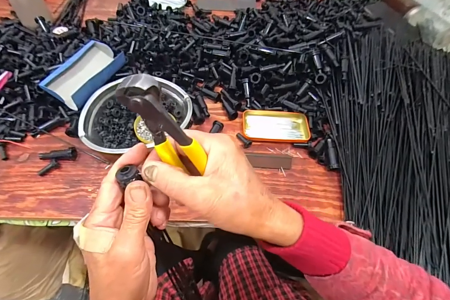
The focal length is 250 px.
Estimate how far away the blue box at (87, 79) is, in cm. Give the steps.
Endpoints: (109, 46), (57, 99)
Actual span ≈ 16.2 cm
Span in the image = √((109 − 57)² + (99 − 46)²) = 74 px
Distance from the camera = focal length × actual span ÷ span in the image = 250 × 16.2 ÷ 74 = 54.7 cm
